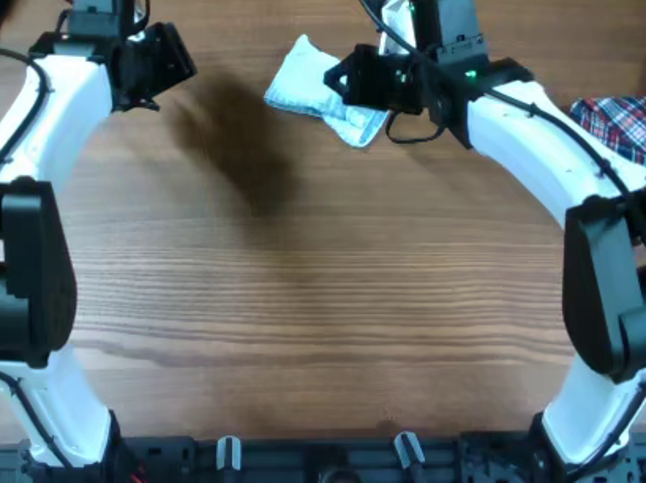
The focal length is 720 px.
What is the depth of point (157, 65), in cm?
80.1
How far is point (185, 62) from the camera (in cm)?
81.8
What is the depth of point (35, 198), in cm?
46.8
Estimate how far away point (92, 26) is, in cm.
69.2
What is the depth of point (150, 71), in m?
0.78
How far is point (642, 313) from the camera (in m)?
0.48
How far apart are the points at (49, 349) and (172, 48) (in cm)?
41.6
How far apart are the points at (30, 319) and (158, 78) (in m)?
0.40
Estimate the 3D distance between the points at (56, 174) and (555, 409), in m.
0.48
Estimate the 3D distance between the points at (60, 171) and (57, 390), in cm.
17.6
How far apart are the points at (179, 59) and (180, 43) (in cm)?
2.8
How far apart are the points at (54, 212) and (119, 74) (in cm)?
20.6
